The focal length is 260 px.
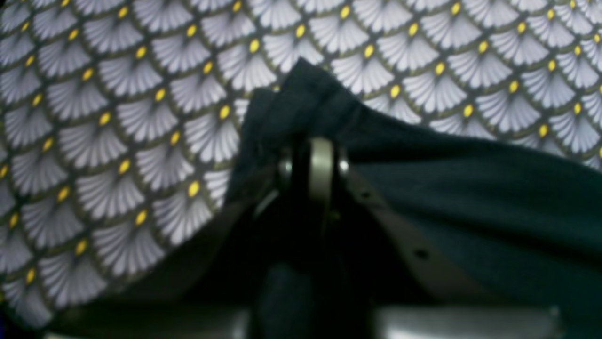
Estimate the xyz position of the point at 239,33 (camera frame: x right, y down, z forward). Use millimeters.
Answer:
(-47, -98, 180)

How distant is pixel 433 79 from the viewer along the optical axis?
176mm

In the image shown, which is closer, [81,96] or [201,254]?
[201,254]

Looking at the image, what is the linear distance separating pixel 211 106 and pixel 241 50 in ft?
0.15

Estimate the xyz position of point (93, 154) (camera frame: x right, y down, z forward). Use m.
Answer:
(-0.141, -0.012, 0.168)

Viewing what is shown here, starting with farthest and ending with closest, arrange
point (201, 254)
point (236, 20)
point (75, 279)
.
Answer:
point (236, 20)
point (75, 279)
point (201, 254)

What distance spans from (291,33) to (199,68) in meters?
0.07

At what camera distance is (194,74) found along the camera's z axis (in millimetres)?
175

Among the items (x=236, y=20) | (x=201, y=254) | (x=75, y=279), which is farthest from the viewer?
(x=236, y=20)

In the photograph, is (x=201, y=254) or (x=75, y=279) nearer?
(x=201, y=254)

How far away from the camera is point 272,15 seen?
181mm

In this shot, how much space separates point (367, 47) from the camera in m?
0.18

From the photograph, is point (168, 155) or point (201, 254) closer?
point (201, 254)

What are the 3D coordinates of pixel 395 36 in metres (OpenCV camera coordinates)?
(0.063, -0.095, 0.179)

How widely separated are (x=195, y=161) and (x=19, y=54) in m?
0.17

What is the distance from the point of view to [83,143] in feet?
0.56

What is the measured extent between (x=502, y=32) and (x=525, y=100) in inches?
2.09

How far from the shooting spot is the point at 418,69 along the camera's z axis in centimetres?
17.6

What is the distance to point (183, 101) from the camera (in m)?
0.17

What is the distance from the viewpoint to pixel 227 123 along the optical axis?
166 millimetres

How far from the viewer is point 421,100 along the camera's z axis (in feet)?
0.57

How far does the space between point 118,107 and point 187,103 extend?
1.92 inches

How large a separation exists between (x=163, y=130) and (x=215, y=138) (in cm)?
3.7
